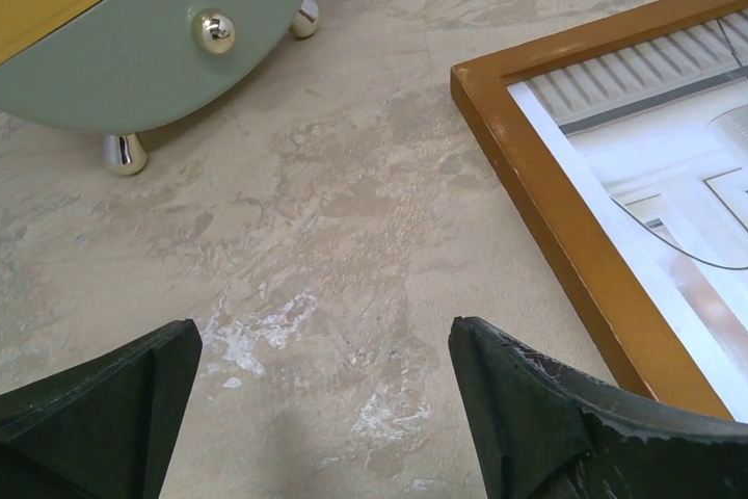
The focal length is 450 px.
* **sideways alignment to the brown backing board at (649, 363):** right 114 mm
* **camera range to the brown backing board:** 156 mm
